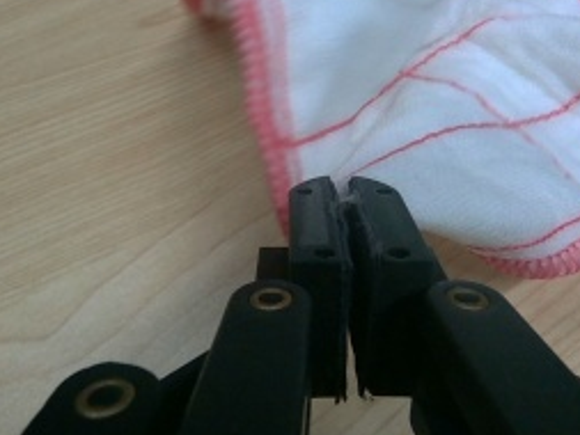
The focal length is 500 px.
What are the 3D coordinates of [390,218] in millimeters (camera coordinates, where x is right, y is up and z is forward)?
(18, 0, 91)

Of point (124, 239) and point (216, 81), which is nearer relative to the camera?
point (124, 239)

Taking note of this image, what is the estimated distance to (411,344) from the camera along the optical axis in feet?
0.26

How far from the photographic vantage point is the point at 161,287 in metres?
0.14

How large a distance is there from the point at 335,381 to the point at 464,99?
0.12 metres

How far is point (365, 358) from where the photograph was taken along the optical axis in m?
0.08

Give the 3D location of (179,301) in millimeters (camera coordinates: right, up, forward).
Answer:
(-31, -24, 141)

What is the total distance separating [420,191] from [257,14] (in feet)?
0.29

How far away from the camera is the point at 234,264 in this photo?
0.15 meters

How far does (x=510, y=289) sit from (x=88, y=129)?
14.5 centimetres

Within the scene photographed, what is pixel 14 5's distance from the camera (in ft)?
0.69

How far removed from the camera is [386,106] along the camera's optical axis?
169 millimetres

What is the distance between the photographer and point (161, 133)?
0.563 ft

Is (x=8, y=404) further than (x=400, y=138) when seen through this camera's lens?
No

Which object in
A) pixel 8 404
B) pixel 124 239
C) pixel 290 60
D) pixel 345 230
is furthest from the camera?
pixel 290 60

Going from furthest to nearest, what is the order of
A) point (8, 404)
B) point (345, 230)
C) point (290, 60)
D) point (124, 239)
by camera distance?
1. point (290, 60)
2. point (124, 239)
3. point (8, 404)
4. point (345, 230)

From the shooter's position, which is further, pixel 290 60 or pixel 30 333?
pixel 290 60

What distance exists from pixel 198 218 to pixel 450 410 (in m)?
0.10

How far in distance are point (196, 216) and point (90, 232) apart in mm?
32

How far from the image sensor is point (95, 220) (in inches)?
6.09

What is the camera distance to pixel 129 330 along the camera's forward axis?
0.450ft

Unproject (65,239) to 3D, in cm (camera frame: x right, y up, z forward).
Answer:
(-6.8, -0.7, 15.2)
